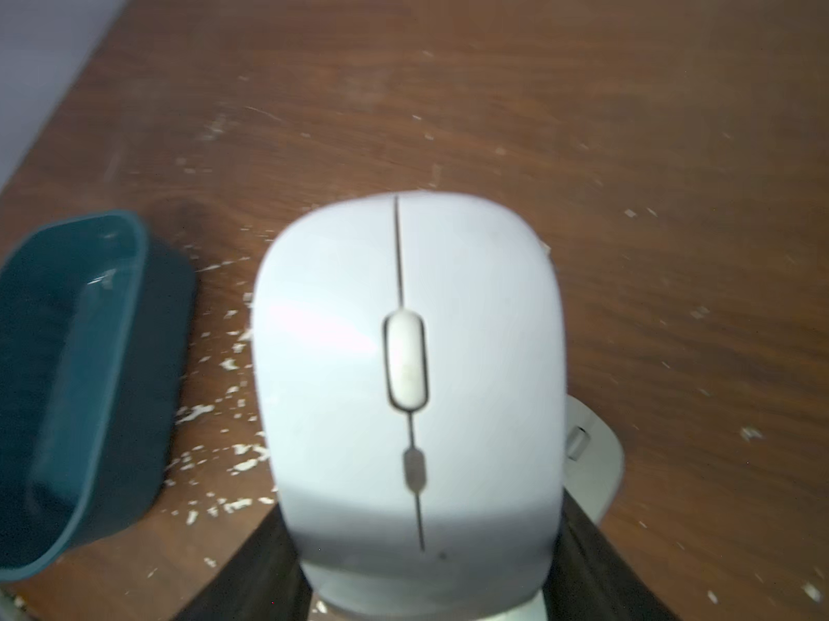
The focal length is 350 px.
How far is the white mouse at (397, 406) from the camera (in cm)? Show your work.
Physical size ~ 5.6 cm
Edge pixels: (261, 411), (565, 400)
Size in the image = sqrt((565 - 261)**2 + (411 - 400)**2) = 304 px
Distance = focal length * physical size / size in the image = 350 * 5.6 / 304 = 6.4 cm
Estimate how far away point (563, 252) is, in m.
0.257
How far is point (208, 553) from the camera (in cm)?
25.3
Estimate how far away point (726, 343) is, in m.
0.218
